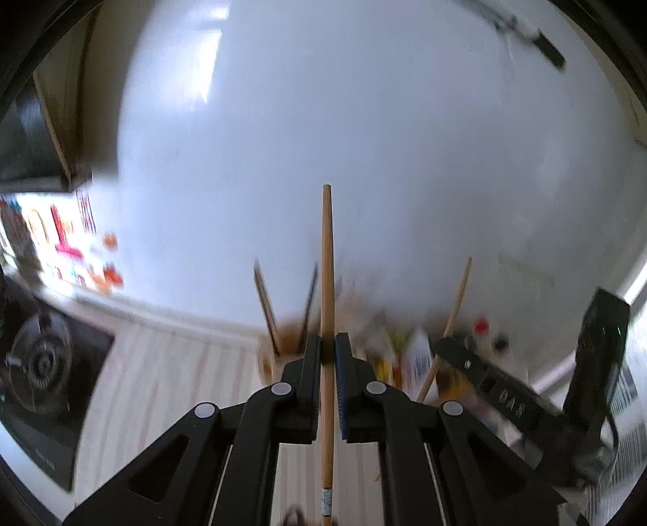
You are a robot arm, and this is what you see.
[request] So how far away from us is the spot at pixel (288, 179) in this picture in centimeters?
[reply] 27.0 cm
[request] how far apart the spot at pixel (407, 274) and the spot at pixel (235, 312)
(in centimeters)
[reply] 30.3 cm
[request] What depth would a depth sensor at the camera report for the spot at pixel (407, 274) in centimeters?
[reply] 37.1 cm
[request] What's the depth of the spot at pixel (468, 178) in this frame in centimeters?
[reply] 26.3 cm
[request] Quick one: the spot at pixel (350, 149) nearer the lens than the spot at pixel (235, 312)?
[reply] Yes
[request] How far is the spot at pixel (354, 408) from me, looking through this camera in centimeters?
[reply] 7.2 cm
[request] i need the depth for the spot at pixel (496, 329)
(in centimeters)
[reply] 48.6 cm
